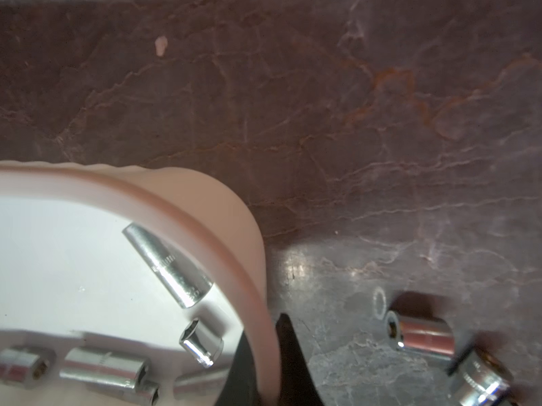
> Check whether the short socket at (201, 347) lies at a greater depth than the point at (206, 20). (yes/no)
Yes
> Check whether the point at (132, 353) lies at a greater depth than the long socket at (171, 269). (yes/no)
Yes
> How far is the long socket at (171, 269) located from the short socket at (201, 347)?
0.048 m
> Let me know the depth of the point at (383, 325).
0.130 m
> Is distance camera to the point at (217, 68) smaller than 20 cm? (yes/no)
Yes
